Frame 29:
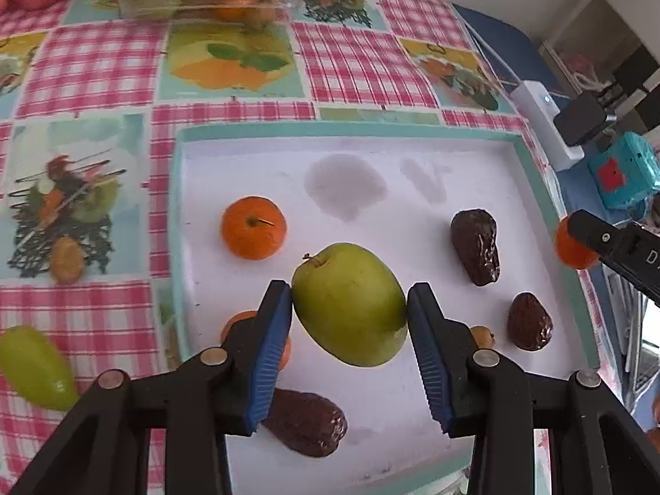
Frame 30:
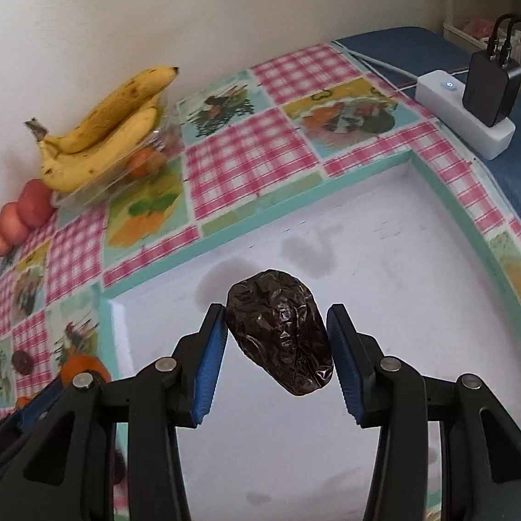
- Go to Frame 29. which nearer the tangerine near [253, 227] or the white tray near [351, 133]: the tangerine
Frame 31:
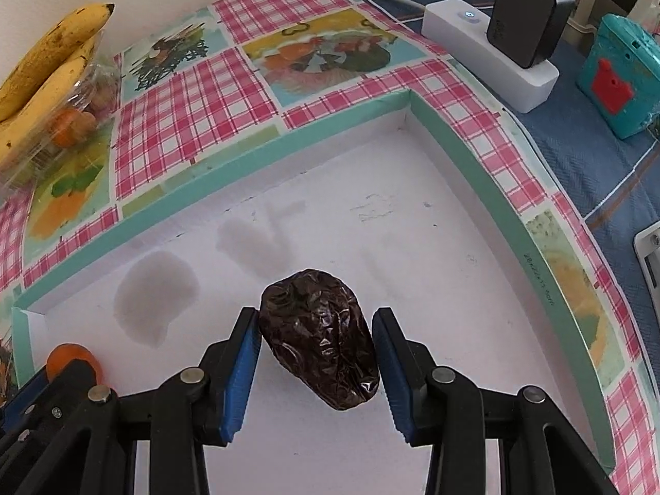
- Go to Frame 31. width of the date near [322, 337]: 0.035 meters
